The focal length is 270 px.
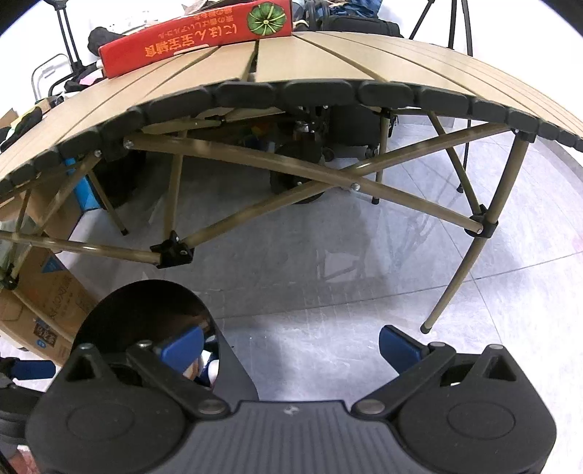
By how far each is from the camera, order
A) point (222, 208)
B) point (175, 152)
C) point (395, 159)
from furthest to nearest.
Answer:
point (222, 208)
point (395, 159)
point (175, 152)

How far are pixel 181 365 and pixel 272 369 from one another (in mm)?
437

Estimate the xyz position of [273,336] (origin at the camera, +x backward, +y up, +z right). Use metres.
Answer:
(-0.552, -0.152, -0.040)

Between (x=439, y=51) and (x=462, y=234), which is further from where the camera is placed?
(x=462, y=234)

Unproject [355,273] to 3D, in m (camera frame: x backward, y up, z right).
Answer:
(-0.639, -0.024, 0.149)

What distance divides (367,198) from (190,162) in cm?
74.6

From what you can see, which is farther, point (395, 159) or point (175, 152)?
point (395, 159)

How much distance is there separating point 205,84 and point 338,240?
629 millimetres

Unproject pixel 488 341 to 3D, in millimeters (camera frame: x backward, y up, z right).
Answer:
(-489, -182, 455)

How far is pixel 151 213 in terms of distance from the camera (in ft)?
2.777

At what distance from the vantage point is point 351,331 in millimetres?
546

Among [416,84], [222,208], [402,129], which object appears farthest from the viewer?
[402,129]

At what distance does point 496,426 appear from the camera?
3.9 centimetres

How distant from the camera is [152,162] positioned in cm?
109.3

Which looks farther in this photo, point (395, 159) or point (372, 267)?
point (372, 267)

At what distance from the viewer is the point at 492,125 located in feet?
0.625

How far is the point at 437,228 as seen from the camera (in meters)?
0.720

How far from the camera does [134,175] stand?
3.163 ft

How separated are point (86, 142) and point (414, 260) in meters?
0.696

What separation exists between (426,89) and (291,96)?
0.062 m

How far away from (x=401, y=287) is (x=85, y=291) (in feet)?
2.671

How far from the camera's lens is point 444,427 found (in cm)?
4.3

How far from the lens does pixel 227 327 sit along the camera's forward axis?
0.568 metres
